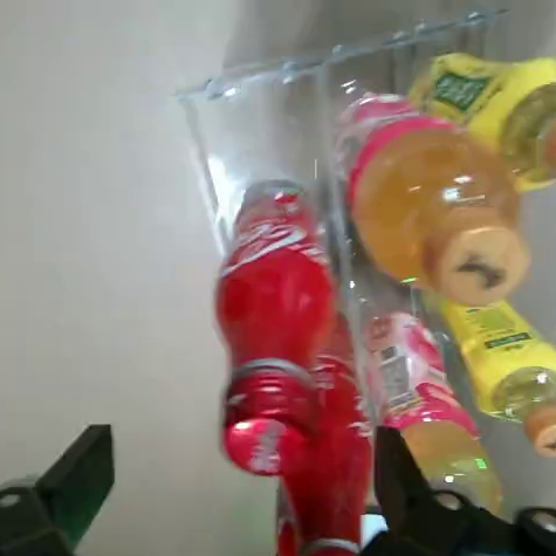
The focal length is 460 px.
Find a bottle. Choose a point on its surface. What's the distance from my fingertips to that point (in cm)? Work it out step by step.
Where the fingertips would meet: pixel (247, 434), depth ≈ 15.6 cm
Bottle: pixel (431, 199), depth ≈ 16.3 cm
Forward = object depth − fingertip depth = 16.3 − 15.6 = 0.7 cm
Right of the fingertips ≈ 6.6 cm
Down from the fingertips ≈ -8.2 cm
Distance = √(forward² + right² + down²) = √(0.7² + 6.6² + (-8.2)²) = 10.5 cm
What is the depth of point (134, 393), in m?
0.567
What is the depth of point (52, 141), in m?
0.425
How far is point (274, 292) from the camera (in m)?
0.166
